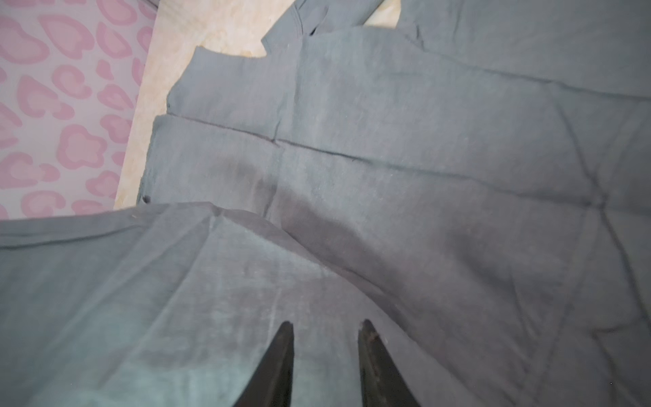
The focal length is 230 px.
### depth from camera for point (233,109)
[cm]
29.2 centimeters

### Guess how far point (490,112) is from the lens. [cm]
13.9 centimeters

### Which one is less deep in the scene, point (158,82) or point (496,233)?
point (496,233)

